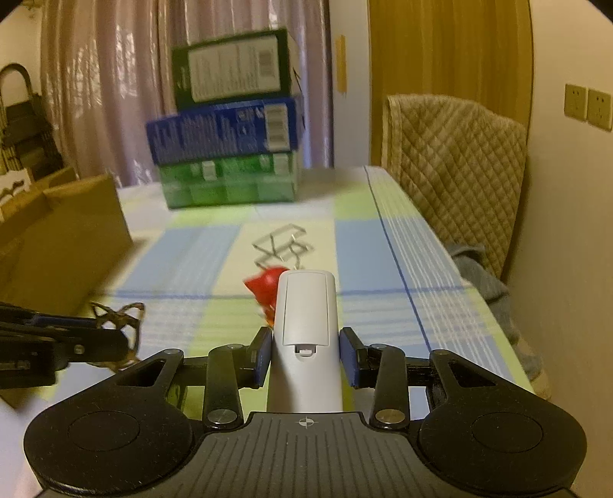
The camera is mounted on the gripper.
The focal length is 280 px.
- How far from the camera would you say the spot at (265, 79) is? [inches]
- ~15.3 in
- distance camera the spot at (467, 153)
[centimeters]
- ~58.9 cm
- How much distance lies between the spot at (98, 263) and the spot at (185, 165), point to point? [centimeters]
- ~23.9 cm
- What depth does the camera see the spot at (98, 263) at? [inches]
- ~13.4 in
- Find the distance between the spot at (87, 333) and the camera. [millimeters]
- ~113 mm
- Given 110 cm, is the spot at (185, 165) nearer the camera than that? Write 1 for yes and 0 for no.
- 1
